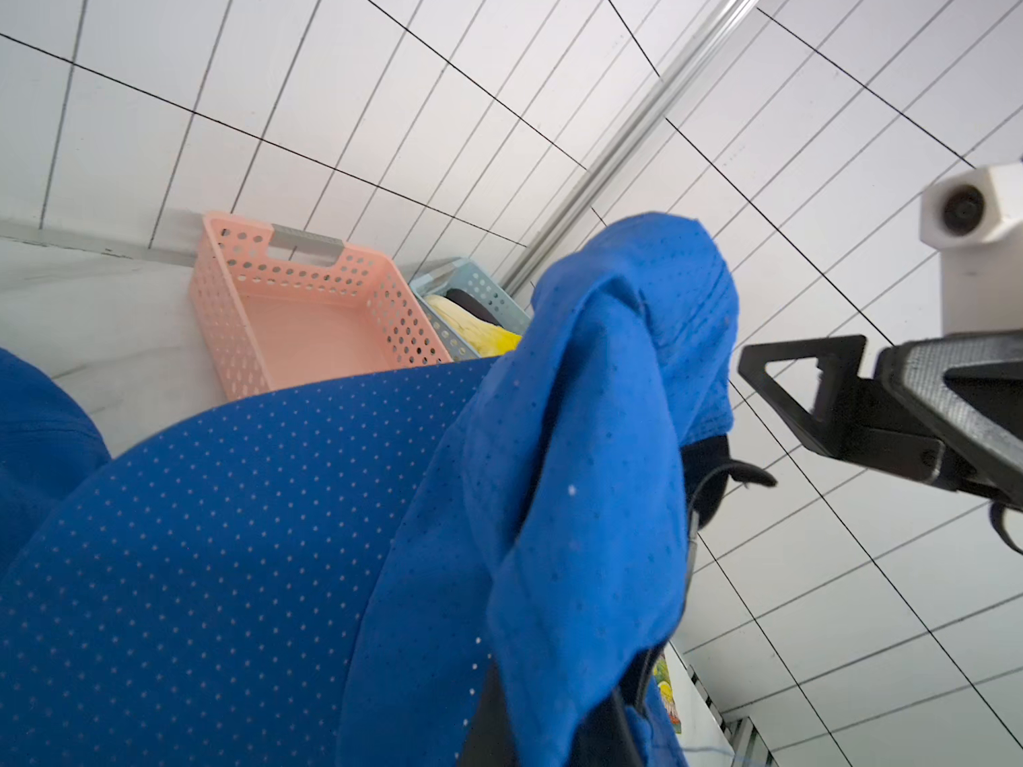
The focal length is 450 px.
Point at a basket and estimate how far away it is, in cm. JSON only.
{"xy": [295, 322], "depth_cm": 50.5}
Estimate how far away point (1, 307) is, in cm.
32.8
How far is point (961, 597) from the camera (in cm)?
48.0
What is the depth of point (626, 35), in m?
0.58
